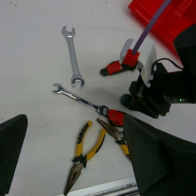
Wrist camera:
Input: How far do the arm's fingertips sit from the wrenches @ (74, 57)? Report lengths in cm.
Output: 28.0
